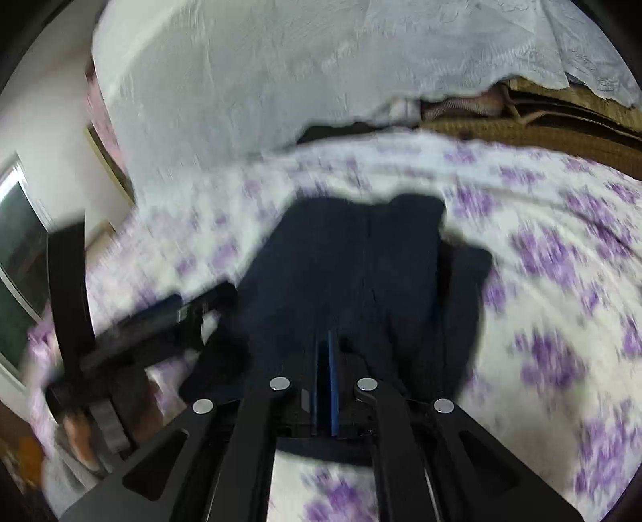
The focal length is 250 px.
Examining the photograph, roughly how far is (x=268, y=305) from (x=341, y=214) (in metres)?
0.098

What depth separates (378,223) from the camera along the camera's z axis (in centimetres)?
18.6

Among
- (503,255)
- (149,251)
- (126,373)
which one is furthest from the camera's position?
(149,251)

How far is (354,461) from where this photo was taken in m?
0.107

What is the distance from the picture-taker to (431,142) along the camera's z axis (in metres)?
0.273

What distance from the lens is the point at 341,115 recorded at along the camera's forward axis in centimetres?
44.6

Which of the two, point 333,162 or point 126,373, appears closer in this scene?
point 126,373

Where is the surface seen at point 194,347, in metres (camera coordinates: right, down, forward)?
(-0.083, 0.048, 0.138)

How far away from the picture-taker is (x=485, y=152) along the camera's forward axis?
0.215m

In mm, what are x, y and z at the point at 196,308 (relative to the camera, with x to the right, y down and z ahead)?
(-79, 22, 139)

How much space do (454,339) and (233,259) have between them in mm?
269

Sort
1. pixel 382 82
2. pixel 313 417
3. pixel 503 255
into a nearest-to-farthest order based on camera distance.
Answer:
1. pixel 313 417
2. pixel 503 255
3. pixel 382 82

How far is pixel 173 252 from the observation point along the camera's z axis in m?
0.370

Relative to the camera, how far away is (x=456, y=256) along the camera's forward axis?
164 millimetres

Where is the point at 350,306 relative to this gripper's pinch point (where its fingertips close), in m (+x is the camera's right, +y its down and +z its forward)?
(0.016, -0.015, 0.026)

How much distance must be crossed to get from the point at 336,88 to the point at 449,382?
0.524 metres

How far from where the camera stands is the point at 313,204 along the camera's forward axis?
0.228 m

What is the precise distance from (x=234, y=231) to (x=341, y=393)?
33.0 centimetres

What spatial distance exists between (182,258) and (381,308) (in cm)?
33.6

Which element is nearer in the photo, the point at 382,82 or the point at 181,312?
the point at 181,312

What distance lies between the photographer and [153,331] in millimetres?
117

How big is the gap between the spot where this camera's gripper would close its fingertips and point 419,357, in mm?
58

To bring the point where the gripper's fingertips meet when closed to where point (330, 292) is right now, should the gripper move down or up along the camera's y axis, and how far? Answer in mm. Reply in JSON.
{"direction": "up", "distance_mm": 24}

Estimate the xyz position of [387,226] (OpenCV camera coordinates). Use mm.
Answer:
(49, -35, 180)

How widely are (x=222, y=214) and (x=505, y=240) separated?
1.364ft

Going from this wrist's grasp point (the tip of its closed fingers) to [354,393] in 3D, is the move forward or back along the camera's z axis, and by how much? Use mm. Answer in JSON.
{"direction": "back", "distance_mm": 54}
